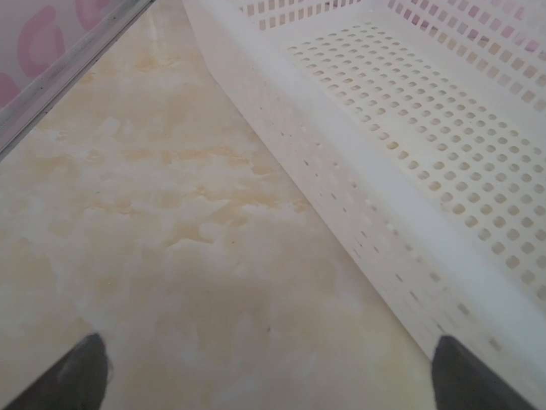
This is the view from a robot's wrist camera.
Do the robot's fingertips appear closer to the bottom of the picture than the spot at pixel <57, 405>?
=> No.
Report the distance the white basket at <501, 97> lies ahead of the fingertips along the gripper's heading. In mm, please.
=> 203mm forward.
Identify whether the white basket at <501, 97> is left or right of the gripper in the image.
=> The white basket at <501, 97>? right.
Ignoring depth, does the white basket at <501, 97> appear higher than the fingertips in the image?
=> Yes.
